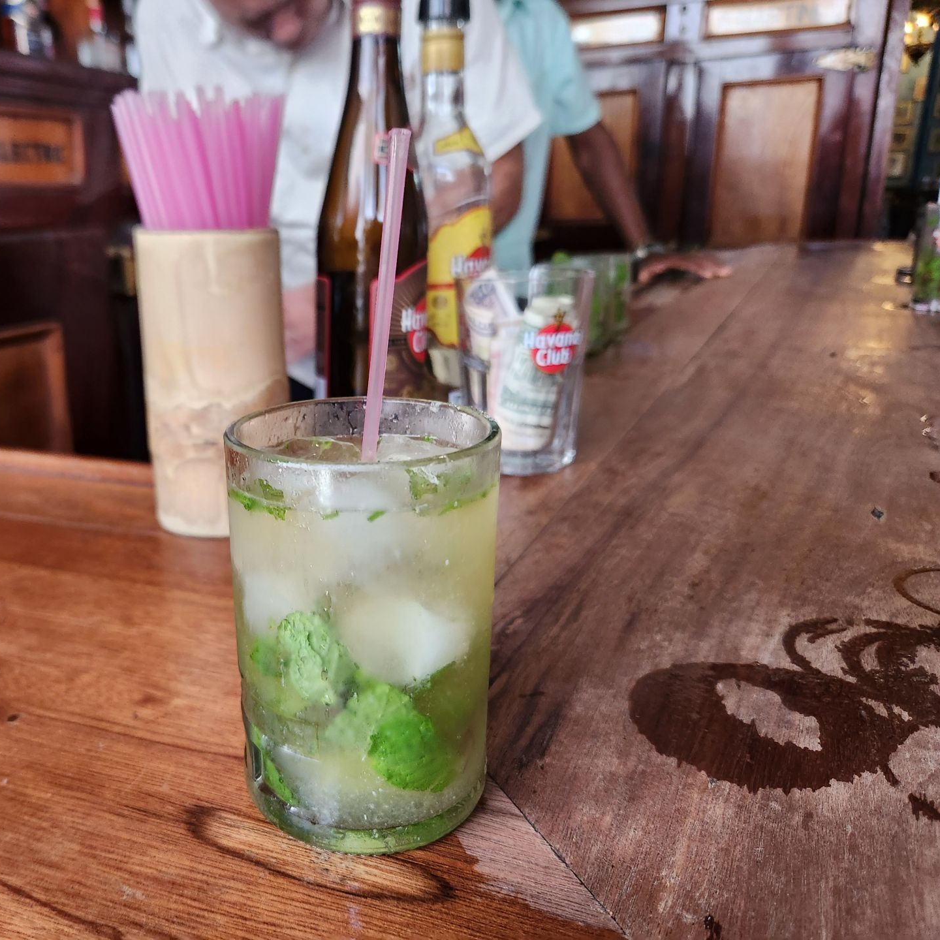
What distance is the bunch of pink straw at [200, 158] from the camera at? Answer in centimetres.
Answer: Depth: 57.2 centimetres.
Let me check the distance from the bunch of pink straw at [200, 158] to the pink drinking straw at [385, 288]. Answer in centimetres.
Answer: Just about 22.5 centimetres.
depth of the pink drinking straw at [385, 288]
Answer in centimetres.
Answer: It's 38.0 centimetres away.
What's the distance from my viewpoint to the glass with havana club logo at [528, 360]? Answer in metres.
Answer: 0.683 metres or so.
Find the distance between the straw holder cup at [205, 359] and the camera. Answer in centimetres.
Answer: The straw holder cup at [205, 359] sits about 60.8 centimetres away.
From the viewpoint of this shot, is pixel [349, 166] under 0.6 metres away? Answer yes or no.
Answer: No
